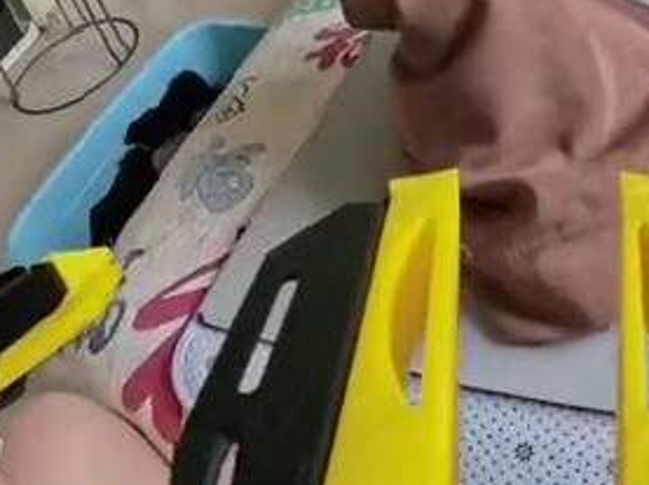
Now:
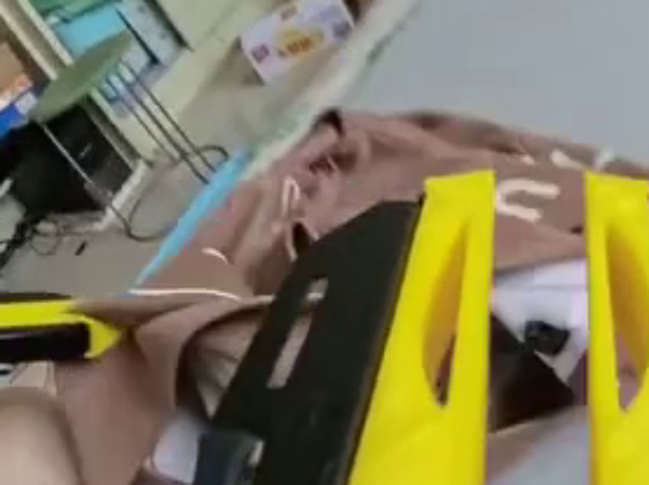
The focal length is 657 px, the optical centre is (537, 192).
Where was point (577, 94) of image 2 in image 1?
out of view
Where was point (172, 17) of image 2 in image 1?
out of view
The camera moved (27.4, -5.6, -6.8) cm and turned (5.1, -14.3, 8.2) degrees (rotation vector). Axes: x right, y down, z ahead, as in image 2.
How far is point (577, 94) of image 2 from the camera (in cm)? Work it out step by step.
Match in image 1: out of view, so can't triangulate
Depth ≈ 69.2 cm
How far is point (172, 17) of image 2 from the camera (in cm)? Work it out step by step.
Match in image 1: out of view, so can't triangulate
Depth ≈ 250.9 cm
